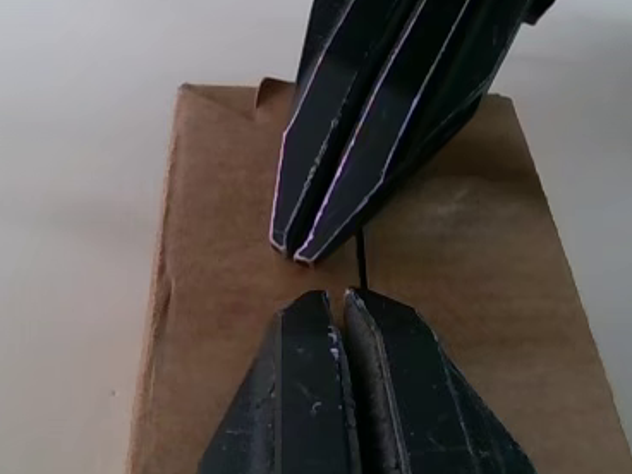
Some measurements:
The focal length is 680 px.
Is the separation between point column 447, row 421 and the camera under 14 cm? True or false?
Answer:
True
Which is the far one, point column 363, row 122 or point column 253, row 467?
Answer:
Point column 363, row 122 is deeper.
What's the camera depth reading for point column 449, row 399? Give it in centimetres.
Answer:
Point column 449, row 399 sits about 6.9 cm away.
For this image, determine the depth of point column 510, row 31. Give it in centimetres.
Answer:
Roughly 10.3 cm from the viewpoint.
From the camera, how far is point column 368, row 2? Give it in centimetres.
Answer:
Depth: 10.3 cm.
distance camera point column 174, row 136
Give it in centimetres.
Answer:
12.0 cm from the camera.
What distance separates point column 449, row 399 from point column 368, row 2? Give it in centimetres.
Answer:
Looks like 6.2 cm.
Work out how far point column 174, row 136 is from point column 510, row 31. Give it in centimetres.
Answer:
Approximately 5.8 cm.
